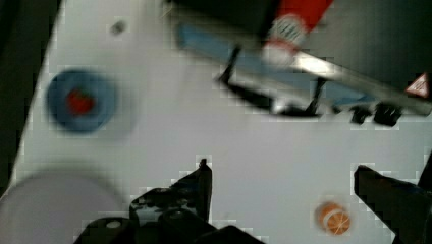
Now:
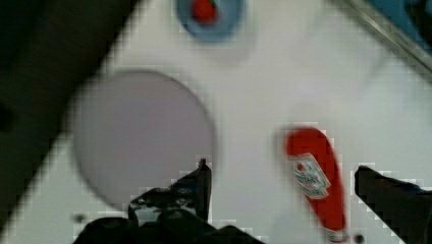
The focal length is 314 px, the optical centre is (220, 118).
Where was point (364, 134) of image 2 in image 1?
out of view
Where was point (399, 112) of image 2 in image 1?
out of view
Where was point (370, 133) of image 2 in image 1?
out of view
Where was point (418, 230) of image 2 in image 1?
on the gripper
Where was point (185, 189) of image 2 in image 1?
on the gripper
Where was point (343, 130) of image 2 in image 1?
out of view
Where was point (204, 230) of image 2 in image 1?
on the gripper
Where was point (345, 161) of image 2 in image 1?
out of view
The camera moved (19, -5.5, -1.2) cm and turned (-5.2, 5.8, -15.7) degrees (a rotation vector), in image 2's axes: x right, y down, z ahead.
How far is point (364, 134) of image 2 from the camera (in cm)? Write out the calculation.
Same point in image 1: out of view, so can't triangulate
Estimated depth ≈ 56.1 cm
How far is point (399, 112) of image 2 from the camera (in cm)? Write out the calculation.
Same point in image 1: out of view, so can't triangulate
Estimated depth ≈ 56.0 cm
